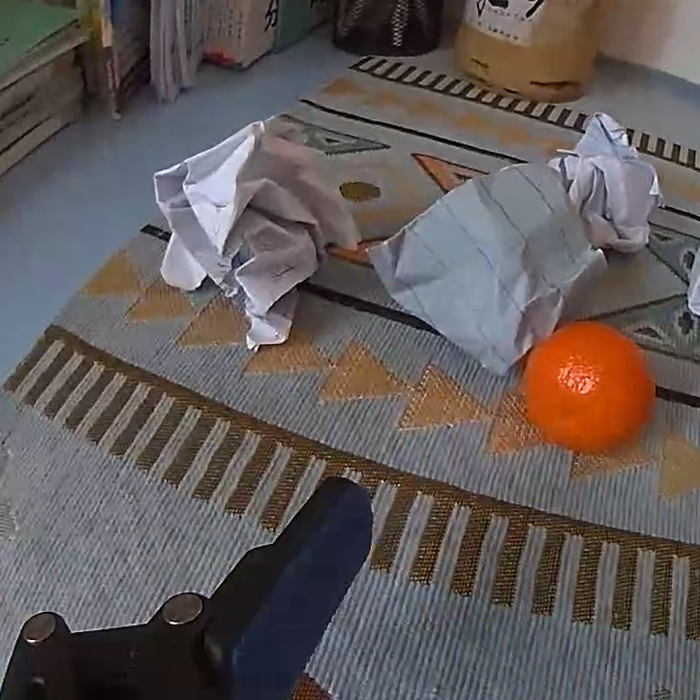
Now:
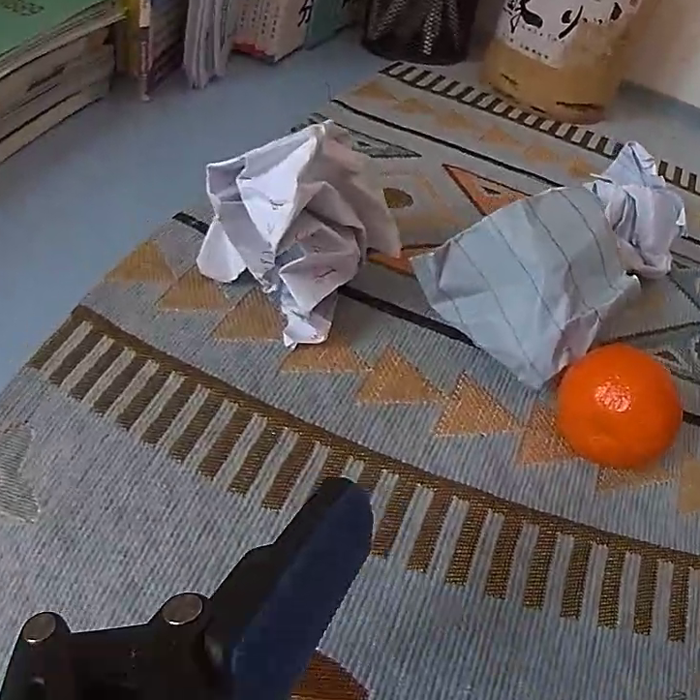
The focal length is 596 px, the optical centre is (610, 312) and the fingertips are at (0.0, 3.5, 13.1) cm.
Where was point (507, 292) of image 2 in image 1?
[465, 276]
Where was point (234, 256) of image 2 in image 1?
[193, 262]
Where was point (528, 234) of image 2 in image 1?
[481, 214]
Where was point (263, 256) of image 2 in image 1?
[219, 259]
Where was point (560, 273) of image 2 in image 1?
[517, 251]
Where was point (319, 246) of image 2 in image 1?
[268, 244]
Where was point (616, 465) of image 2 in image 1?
[589, 449]
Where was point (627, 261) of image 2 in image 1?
[600, 236]
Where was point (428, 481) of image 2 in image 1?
[391, 477]
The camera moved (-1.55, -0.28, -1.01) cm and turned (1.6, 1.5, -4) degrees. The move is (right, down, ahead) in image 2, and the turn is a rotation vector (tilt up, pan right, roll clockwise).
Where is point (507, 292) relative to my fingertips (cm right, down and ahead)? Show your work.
Match in image 1: (465, 276)
Lens distortion: small
Without the rotation = (465, 276) rotated by (-1.6, -1.5, 4) degrees = (451, 282)
Disparity in x = 451 − 507 = -56 px
Pixels from centre = 451 − 610 = -159 px
Depth = (focal length × move right − pixels from centre × move ahead) ÷ disparity = (596 × (-1.55) − (-159) × (-1.01)) ÷ (-56) = (-923.8 − 160.59) ÷ (-56) = -1084.39 ÷ (-56) = 19.4 cm
Right of the camera = (x − centre x) × depth ÷ focal length = (507 − 610) × 19.4 ÷ 596 = -3.4 cm
Down from the camera = (y − centre y) × depth ÷ focal length = (292 − 312) × 19.4 ÷ 596 = -0.7 cm
Offset = (right, down, depth) − fingertips = (-3.4, -0.7, 19.4) − (0.0, 3.5, 13.1) = (-3.4, -4.2, 6.3) cm
Is that point where the fingertips would close? no
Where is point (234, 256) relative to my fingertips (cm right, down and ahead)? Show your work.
Match in image 1: (193, 262)
Lens distortion: too large to triangulate
Depth ≈ 17.2 cm
Right of the camera ≈ -12.7 cm
Down from the camera ≈ -1.9 cm
Offset = (right, down, depth) − fingertips = (-12.7, -1.9, 17.2) − (0.0, 3.5, 13.1) = (-12.7, -5.4, 4.1) cm
Is that point where the fingertips would close? no
